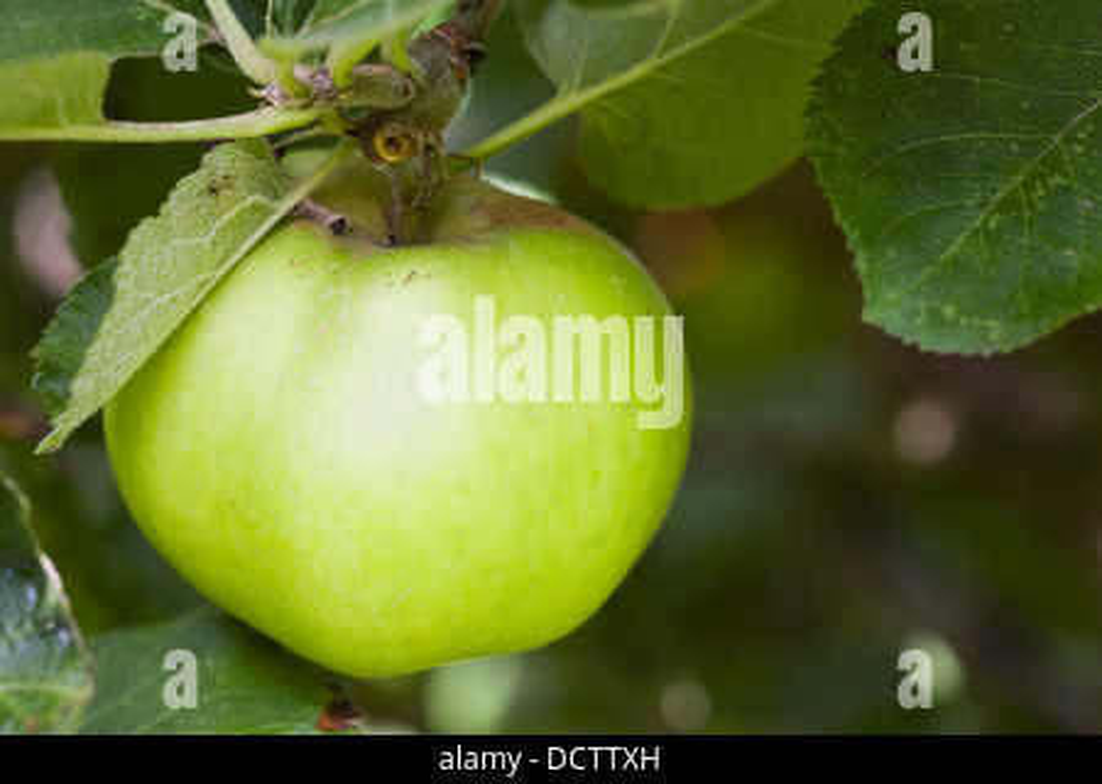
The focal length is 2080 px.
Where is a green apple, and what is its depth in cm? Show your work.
Pixel: (400, 464)
Edges: (121, 478), (689, 395)
Span in pixels = sqrt((689 - 121)**2 + (478 - 395)**2) = 574 px
Real span ~ 7.9 cm
Distance from the camera = focal length * real span / span in pixels = 2080 * 7.9 / 574 = 28.6 cm
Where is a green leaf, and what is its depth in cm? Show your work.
Pixel: (160, 278)
Edges: (40, 449), (346, 143)
Span in pixels = sqrt((346 - 40)**2 + (449 - 143)**2) = 433 px
Real span ~ 5.8 cm
Distance from the camera = focal length * real span / span in pixels = 2080 * 5.8 / 433 = 27.9 cm
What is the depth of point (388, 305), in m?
0.28
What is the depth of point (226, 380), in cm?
28.7
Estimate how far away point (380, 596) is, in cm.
28.3
